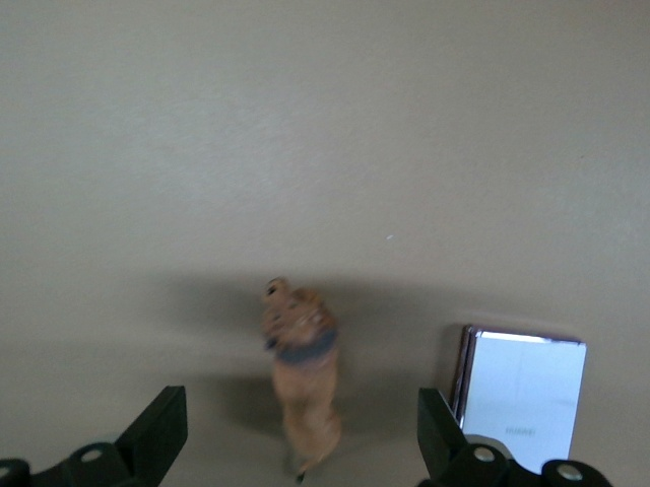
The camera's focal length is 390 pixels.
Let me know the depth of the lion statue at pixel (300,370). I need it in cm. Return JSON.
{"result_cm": 18.6}
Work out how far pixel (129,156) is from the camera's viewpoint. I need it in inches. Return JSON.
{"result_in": 8.4}
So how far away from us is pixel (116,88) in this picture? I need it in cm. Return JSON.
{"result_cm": 21.1}
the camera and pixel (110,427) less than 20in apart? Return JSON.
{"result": true}
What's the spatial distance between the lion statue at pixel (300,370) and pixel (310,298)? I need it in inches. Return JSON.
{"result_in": 1.4}
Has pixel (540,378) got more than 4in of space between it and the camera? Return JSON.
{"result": true}
